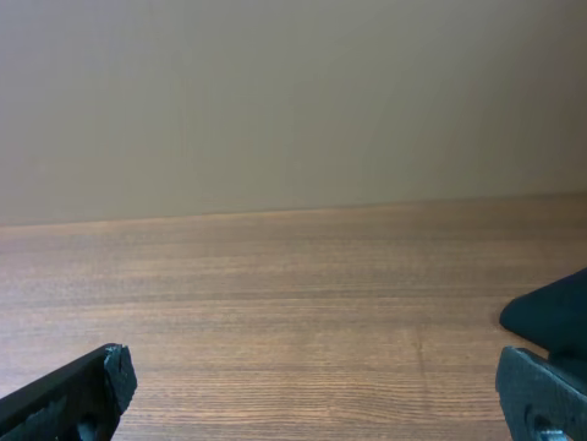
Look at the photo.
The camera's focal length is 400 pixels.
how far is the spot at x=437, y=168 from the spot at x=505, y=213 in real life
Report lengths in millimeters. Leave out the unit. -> 116
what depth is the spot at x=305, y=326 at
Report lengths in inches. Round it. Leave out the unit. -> 15
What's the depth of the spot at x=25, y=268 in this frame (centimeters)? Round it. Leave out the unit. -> 55
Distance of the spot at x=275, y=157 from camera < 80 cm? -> Yes
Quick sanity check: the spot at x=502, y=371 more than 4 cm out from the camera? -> Yes
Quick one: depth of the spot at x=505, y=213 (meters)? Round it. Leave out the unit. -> 0.54
